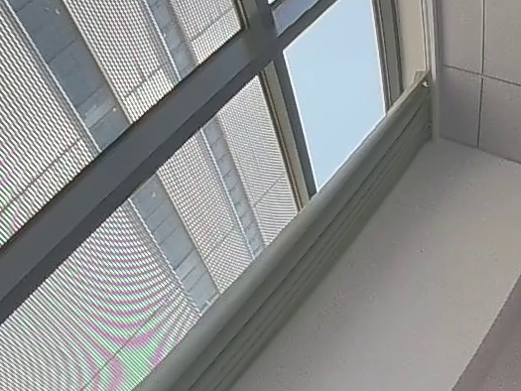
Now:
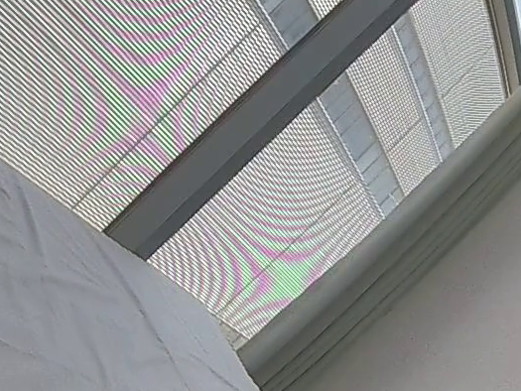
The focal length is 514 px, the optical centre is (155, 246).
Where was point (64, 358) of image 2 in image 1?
out of view
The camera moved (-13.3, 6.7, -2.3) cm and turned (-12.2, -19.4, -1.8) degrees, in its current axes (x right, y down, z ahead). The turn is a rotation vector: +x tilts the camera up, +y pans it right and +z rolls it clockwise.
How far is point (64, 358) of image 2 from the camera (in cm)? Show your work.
In image 1: out of view, so can't triangulate
Depth: about 67.1 cm
